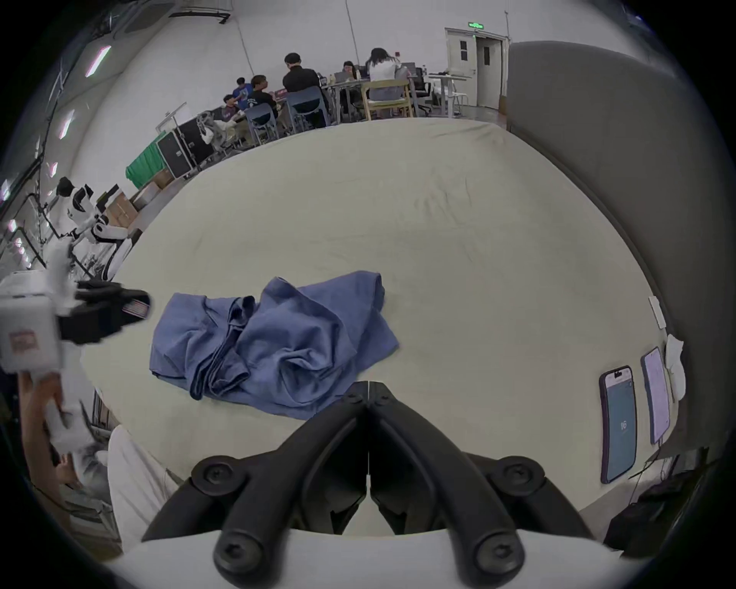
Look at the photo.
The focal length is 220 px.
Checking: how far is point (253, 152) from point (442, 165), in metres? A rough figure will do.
It's about 1.10 metres.

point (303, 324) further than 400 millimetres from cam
no

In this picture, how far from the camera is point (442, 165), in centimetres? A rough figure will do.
Looks like 50 centimetres.

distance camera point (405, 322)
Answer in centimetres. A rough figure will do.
The depth is 27 centimetres.

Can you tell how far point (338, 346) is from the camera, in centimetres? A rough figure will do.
I'd estimate 22 centimetres.

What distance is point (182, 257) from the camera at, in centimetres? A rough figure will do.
46 centimetres, roughly.

